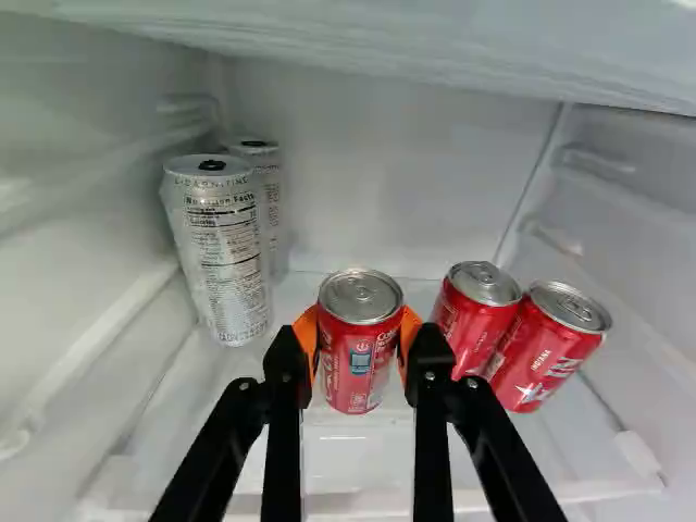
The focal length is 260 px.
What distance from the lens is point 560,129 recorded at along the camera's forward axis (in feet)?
0.92

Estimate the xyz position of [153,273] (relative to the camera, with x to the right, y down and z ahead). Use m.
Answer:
(-0.152, 0.001, 0.192)

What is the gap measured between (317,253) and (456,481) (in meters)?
0.28

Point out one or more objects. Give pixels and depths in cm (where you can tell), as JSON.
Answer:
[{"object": "shelf", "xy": [456, 444]}, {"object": "red can", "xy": [360, 364], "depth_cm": 13.2}]

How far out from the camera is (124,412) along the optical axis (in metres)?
0.17

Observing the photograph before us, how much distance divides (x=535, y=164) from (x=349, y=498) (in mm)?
375

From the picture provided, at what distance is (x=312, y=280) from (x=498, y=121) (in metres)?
0.29

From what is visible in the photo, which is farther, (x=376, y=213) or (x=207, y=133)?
(x=376, y=213)

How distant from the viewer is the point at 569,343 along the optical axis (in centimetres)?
17.3

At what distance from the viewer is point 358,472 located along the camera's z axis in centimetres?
17.8

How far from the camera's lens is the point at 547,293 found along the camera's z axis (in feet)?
0.63

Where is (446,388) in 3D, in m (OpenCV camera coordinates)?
(0.042, 0.056, 0.124)

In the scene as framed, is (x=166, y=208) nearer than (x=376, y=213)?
Yes

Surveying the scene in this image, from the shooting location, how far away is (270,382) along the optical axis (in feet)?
0.41

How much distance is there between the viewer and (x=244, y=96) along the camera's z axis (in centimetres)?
25.9

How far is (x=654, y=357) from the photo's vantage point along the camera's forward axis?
0.20 m

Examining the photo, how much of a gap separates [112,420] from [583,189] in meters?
0.45

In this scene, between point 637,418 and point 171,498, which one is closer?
point 171,498
